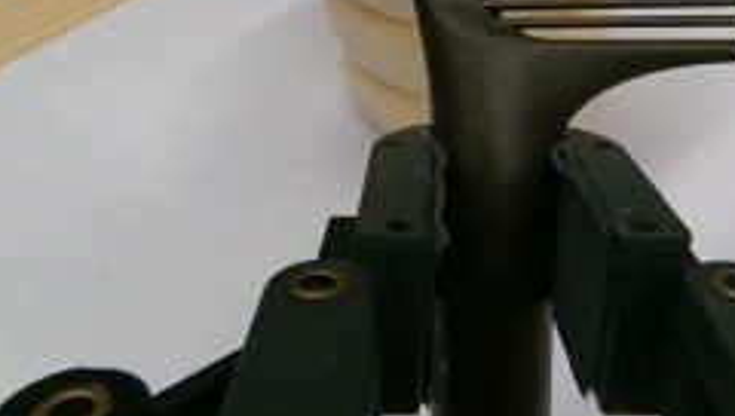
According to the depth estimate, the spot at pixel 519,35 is 9.3 cm from the camera.
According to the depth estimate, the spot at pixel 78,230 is 25.8 cm from the camera.
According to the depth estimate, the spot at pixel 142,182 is 26.6 cm from the camera.
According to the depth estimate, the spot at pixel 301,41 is 29.8 cm from the camera.
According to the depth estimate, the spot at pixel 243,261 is 23.8 cm from the camera.
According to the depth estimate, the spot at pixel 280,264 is 23.5 cm from the camera.
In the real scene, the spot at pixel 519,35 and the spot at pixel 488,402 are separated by 5.4 cm, point to point.
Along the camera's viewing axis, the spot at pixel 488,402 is 9.8 cm out.
